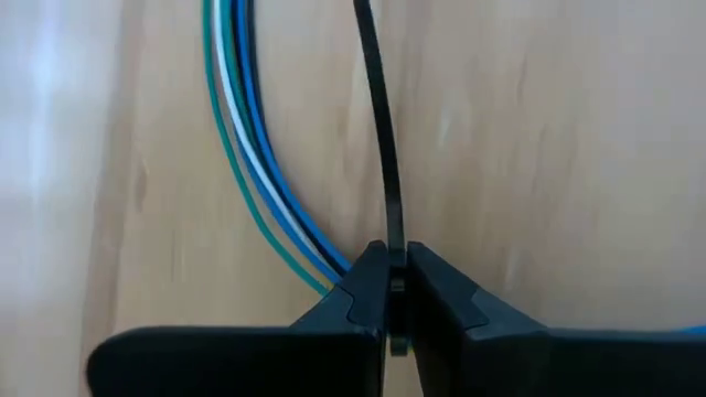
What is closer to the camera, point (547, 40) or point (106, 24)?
point (547, 40)

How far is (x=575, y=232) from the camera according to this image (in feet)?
0.348

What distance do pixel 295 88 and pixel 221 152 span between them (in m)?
0.036

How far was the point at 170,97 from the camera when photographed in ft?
0.448

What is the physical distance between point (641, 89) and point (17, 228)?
23.1cm

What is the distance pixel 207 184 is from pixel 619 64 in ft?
0.459

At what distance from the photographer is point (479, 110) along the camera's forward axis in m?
0.114

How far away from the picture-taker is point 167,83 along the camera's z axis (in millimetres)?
137

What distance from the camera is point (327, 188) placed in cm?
12.3

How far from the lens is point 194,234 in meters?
0.132

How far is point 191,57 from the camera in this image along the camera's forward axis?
5.34 inches

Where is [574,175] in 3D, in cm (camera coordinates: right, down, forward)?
(6.6, -0.8, 10.7)

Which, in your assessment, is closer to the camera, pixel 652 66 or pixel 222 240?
pixel 652 66

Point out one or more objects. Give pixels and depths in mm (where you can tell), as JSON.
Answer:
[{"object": "cables", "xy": [237, 145]}, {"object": "thin black ziptie", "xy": [383, 145], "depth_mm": 116}]

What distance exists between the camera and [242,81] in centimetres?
13.0

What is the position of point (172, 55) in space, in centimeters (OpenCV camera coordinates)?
(-7.1, -5.6, 13.7)

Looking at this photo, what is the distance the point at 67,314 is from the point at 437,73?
16.6 centimetres
